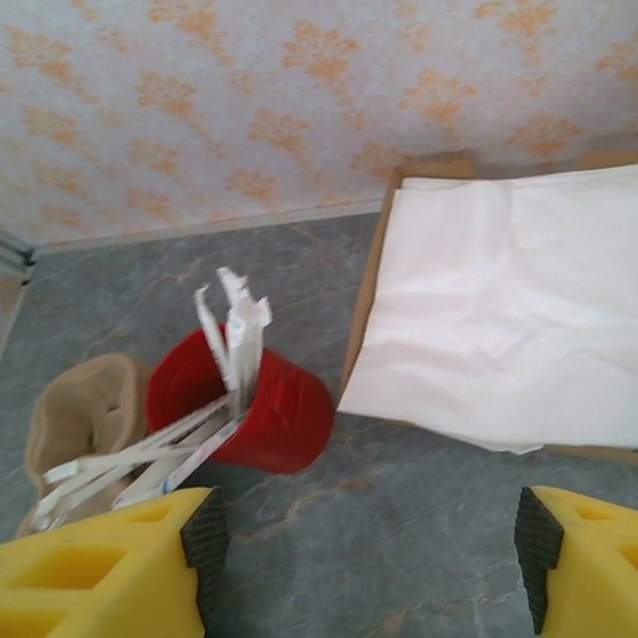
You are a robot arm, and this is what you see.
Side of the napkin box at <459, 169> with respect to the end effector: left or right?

right

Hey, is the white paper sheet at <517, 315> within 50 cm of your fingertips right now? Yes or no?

yes

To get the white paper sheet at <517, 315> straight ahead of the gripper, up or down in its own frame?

down

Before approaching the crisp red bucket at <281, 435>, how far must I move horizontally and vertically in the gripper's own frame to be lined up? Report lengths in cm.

left by 6.2 cm and down by 16.6 cm

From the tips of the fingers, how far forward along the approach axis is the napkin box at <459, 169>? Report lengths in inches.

14.5 in

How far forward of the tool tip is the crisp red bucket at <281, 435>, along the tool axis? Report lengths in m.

0.225 m

